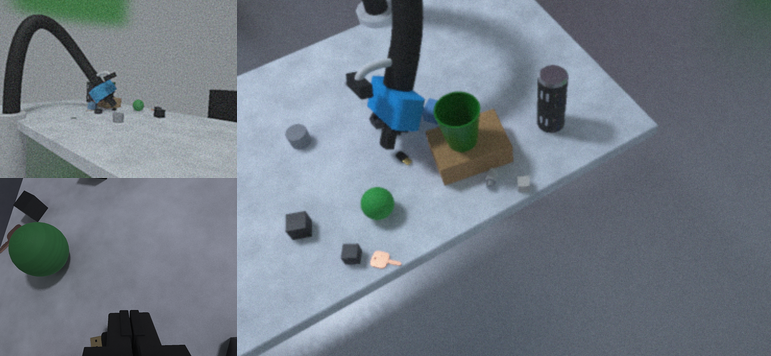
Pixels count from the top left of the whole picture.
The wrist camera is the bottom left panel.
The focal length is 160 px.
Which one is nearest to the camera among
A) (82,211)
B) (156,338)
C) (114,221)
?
(156,338)

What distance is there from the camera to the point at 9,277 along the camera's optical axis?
8.30 inches

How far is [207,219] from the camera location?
5.86 inches

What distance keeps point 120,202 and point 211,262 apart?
119 millimetres

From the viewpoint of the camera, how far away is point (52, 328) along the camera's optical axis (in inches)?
6.54

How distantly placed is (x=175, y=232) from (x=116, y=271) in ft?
0.23

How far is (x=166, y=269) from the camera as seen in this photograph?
0.483 ft

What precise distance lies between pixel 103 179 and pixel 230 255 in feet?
0.57

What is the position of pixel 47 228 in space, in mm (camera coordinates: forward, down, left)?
(151, -36, 68)

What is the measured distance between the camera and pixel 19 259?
0.467 feet

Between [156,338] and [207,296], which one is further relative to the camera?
[207,296]

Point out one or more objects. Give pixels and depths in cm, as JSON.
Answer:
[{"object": "ball", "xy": [38, 249], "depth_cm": 14.1}, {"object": "block", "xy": [30, 206], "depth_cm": 20.8}]

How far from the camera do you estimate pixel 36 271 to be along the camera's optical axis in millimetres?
151

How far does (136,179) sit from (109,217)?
0.06 metres

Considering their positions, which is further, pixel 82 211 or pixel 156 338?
pixel 82 211

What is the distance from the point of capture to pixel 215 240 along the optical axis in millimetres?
141

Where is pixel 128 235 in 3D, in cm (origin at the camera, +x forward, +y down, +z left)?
(17.1, -3.4, -1.1)

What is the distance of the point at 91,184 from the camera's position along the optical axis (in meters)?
0.21
